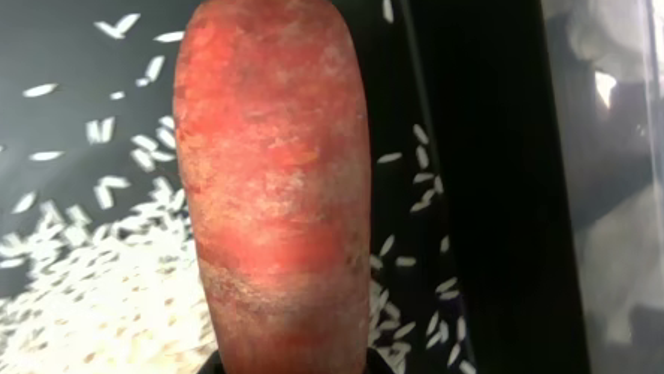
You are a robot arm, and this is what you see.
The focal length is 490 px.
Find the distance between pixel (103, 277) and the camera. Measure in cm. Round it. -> 12 centimetres.
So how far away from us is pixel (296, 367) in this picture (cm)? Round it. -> 7 centimetres.
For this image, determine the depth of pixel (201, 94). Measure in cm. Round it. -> 6 centimetres.
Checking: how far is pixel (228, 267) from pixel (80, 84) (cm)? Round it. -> 8 centimetres.
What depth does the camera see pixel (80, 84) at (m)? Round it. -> 0.12 metres.
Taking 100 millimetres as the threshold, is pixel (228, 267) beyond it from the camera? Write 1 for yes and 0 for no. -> 0
